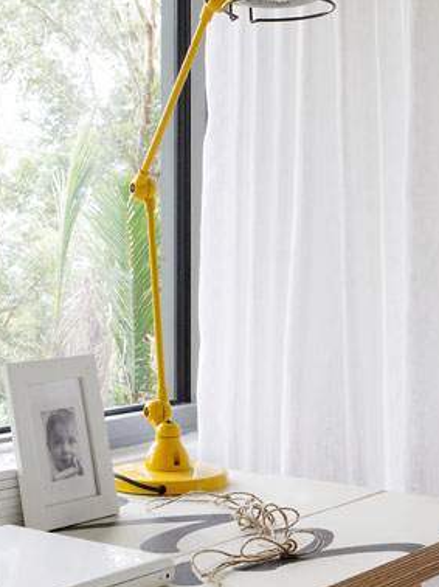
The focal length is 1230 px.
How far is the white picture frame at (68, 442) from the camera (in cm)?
142.0
